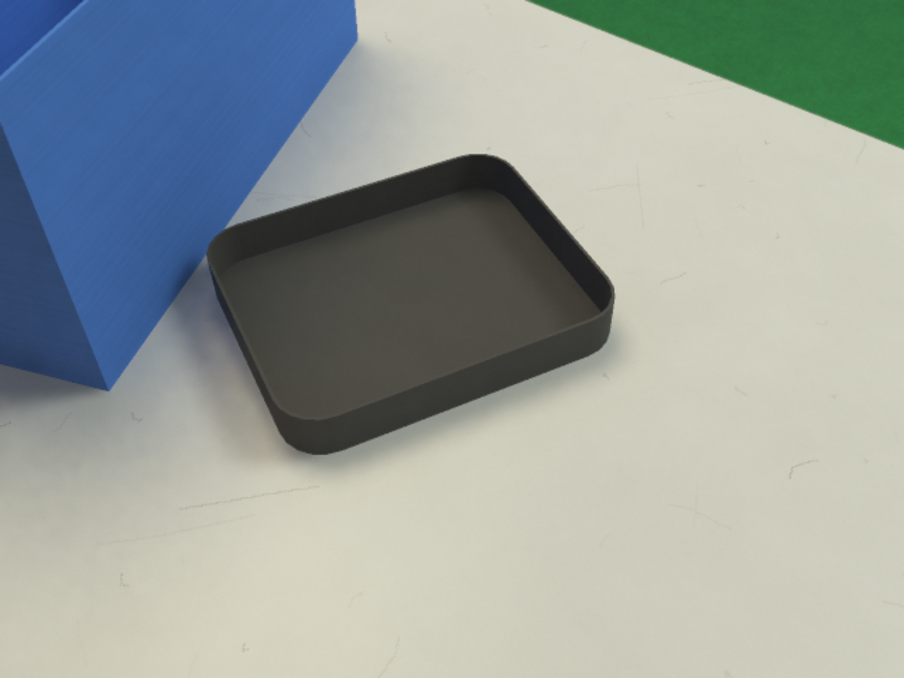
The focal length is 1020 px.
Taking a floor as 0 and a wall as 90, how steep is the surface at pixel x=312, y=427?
~89 degrees

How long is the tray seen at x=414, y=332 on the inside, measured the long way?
~16 cm

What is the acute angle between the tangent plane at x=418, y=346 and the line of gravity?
~90 degrees

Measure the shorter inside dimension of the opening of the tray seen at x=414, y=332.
~13 cm

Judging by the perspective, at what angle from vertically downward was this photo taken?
~43 degrees

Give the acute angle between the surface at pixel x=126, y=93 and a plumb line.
~0 degrees

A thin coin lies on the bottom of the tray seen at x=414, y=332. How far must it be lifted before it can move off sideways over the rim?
~2 cm

